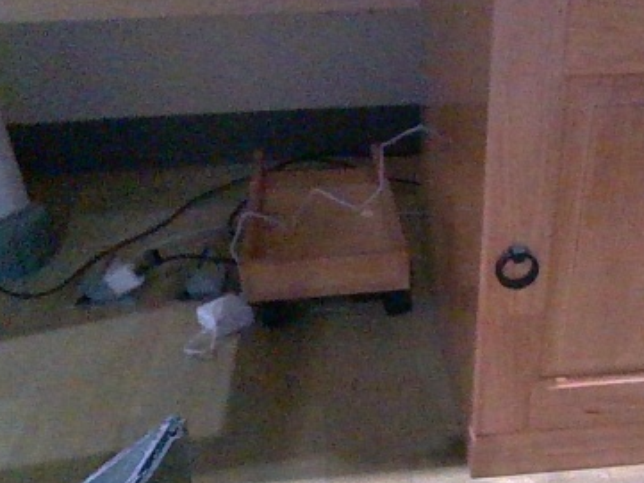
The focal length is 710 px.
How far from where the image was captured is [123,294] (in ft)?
4.184

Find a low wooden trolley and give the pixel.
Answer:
(322, 250)

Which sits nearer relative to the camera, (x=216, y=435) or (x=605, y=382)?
(x=605, y=382)

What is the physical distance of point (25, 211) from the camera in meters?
1.385

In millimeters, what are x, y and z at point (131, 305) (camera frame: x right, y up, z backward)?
(-317, -110, -1243)

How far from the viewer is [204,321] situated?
1.150 m

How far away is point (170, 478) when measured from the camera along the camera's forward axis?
94 mm

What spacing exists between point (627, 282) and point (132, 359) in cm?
73.9

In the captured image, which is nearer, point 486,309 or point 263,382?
point 486,309

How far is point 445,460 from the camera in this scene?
0.839 metres

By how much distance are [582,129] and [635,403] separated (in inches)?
12.49

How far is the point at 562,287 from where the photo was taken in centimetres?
67.3

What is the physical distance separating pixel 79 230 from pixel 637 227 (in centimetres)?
117.8

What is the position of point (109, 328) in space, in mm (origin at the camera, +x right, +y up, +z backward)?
(-337, -142, -1187)

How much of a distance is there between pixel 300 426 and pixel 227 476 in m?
0.115

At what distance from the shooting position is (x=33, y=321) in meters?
1.229

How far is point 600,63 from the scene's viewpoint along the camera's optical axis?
0.577m
